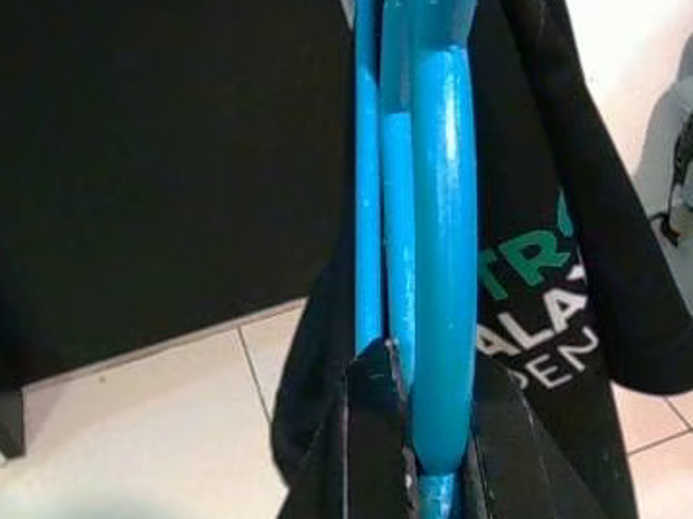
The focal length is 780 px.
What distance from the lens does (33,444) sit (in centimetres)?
120.5

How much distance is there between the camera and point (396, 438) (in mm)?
77

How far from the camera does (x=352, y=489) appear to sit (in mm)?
71

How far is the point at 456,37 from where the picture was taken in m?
0.08

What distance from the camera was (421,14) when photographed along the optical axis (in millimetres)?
75

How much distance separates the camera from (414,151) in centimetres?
7.5
